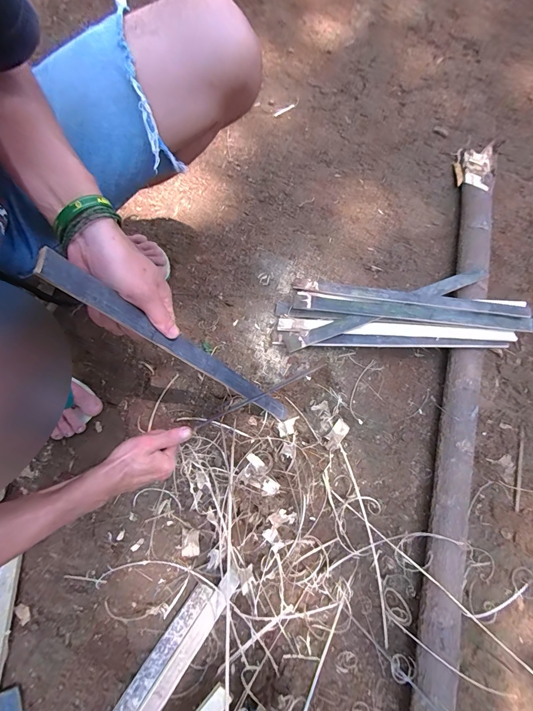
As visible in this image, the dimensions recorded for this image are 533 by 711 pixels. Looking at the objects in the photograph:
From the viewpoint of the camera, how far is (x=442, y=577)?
0.51 metres

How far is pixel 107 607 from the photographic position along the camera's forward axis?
0.52m

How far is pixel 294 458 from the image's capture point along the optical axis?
579mm

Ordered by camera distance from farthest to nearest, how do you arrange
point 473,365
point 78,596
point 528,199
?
point 528,199 > point 473,365 > point 78,596

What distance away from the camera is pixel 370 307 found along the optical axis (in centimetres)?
62.4

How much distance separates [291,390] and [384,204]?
493 millimetres

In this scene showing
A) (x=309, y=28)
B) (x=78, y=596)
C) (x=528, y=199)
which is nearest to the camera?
(x=78, y=596)

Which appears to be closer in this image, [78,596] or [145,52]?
[145,52]

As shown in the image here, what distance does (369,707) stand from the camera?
0.51m

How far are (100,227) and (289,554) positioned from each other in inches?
21.31

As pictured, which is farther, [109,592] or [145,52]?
[109,592]

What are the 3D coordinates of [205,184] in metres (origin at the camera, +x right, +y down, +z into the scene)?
(-0.139, -0.391, 0.768)

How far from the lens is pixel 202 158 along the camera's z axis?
2.569 feet

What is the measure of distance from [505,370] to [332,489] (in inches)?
16.90

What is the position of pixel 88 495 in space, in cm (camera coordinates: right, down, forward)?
(-22.1, 17.4, 41.7)

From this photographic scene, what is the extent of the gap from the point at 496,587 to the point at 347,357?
454mm

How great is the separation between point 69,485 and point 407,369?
23.34 inches

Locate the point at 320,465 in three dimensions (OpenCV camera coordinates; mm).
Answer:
(94, 192, 587)

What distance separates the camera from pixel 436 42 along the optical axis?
3.163ft

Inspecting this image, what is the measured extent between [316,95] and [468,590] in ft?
3.74

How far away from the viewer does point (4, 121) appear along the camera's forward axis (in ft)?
0.97

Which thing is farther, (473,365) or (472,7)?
(472,7)

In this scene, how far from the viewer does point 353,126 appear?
0.86m
